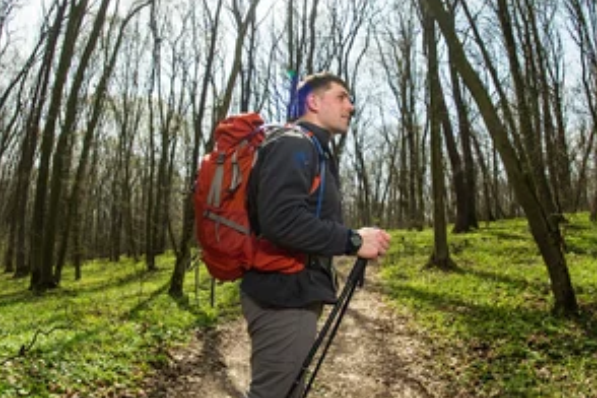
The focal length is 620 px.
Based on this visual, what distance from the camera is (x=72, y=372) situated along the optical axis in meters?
6.52

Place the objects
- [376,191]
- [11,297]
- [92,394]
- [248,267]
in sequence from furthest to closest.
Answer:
[376,191] → [11,297] → [92,394] → [248,267]

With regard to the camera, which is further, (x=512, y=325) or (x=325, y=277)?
(x=512, y=325)

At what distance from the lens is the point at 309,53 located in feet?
88.6

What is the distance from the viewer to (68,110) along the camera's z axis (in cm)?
1640

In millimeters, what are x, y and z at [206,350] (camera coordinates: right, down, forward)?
(-1343, 2197, 8989)

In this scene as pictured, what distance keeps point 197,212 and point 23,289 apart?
1533 centimetres

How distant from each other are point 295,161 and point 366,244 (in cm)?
64

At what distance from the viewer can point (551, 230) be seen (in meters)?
8.42

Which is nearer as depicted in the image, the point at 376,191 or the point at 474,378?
the point at 474,378

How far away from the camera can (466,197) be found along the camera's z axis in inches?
848

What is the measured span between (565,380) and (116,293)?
11326mm

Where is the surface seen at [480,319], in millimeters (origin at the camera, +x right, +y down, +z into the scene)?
(2699, 1796, 9189)

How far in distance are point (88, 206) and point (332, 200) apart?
40.5 metres

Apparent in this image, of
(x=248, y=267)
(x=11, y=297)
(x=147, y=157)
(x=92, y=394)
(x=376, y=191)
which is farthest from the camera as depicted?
(x=376, y=191)

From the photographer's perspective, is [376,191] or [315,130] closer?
[315,130]

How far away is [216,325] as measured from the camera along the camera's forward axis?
1078 centimetres

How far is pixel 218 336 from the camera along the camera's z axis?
9.97 metres

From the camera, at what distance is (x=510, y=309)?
9.33 m

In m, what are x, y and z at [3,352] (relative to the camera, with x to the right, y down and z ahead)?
(-3.23, 1.68, 6.77)

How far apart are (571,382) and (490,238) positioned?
12694mm

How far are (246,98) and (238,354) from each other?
13.3 meters

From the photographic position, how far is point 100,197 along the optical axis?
44.7m
